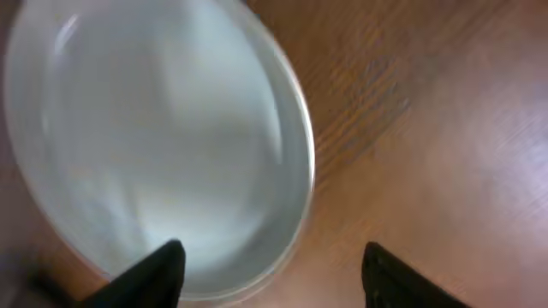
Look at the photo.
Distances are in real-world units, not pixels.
distance from the spot at pixel (524, 98) to the spot at pixel (539, 127) is roughly 1.5 cm
distance from the spot at pixel (264, 249) to the spot at pixel (301, 253) is roughly 2.6 cm
distance from the spot at pixel (55, 192) to the spot at pixel (113, 26) is roughly 11.5 cm
Between the spot at pixel (55, 192) and the spot at pixel (539, 127), the one more in the foreground is the spot at pixel (539, 127).
